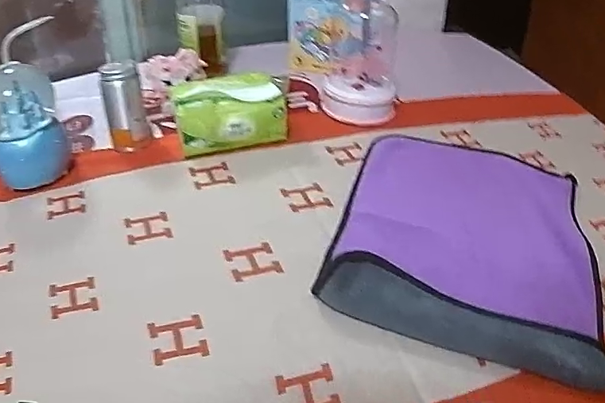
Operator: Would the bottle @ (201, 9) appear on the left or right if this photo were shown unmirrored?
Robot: left
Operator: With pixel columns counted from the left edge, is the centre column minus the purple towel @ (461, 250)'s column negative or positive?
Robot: negative
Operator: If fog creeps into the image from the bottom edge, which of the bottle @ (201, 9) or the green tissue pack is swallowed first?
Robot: the green tissue pack
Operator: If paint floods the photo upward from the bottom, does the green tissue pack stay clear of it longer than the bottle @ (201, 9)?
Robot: no
